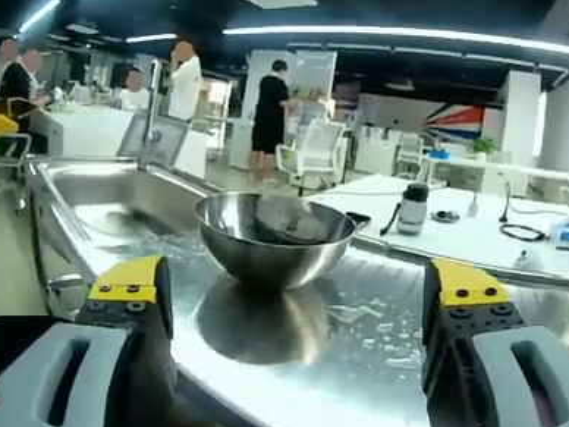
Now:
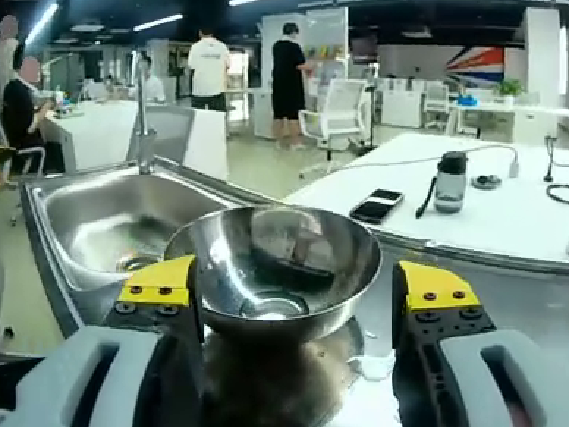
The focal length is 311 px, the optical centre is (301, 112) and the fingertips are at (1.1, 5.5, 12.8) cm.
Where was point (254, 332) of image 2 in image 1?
[260, 260]
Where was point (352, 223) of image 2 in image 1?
[335, 212]
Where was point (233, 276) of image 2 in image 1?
[239, 236]
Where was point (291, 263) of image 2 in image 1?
[284, 234]
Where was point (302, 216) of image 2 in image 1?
[298, 202]
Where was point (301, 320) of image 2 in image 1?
[301, 249]
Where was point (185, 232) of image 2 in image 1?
[200, 204]
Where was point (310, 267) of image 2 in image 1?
[299, 238]
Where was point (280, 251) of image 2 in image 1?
[277, 225]
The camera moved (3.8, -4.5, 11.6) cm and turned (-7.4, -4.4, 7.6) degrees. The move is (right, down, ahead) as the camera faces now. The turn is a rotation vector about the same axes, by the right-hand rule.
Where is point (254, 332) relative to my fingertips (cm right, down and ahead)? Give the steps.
Match in image 1: (260, 260)
Lens distortion: too large to triangulate
Estimated depth ≈ 17.5 cm
Right of the camera ≈ -3.3 cm
Down from the camera ≈ 15.3 cm
Offset = (right, down, depth) - fingertips = (-3.3, 15.3, 17.5) - (1.1, 5.5, 12.8) = (-4.4, 9.8, 4.7) cm
Between the fingers? no
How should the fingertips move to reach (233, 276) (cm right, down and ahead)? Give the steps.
Match in image 1: (239, 236)
Lens distortion: too large to triangulate
Estimated depth ≈ 29.2 cm
Right of the camera ≈ -7.2 cm
Down from the camera ≈ 17.4 cm
Offset = (right, down, depth) - fingertips = (-7.2, 17.4, 29.2) - (1.1, 5.5, 12.8) = (-8.3, 11.9, 16.4) cm
Between the fingers? no
